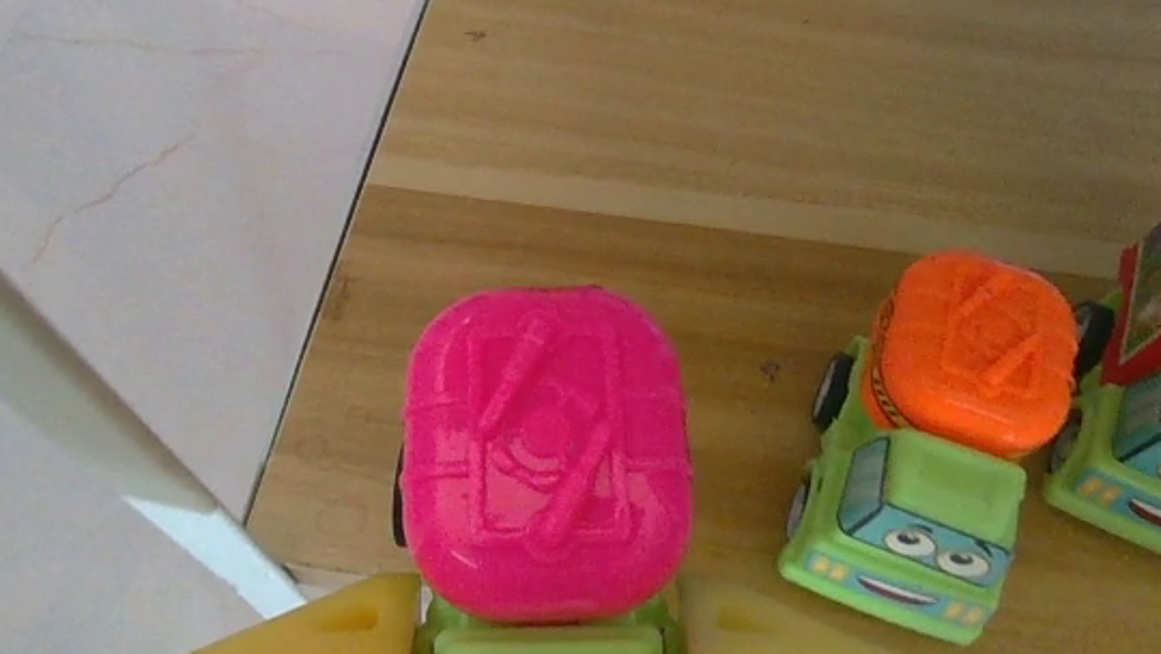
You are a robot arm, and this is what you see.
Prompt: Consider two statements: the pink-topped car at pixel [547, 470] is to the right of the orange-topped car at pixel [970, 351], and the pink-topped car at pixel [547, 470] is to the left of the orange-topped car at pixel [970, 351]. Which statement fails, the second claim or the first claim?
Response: the first claim

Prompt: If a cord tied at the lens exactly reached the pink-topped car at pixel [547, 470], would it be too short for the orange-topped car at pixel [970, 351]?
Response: yes

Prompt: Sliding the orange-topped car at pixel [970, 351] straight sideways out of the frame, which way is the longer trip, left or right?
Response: left

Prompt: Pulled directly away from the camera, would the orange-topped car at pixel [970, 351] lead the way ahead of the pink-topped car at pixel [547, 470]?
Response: yes

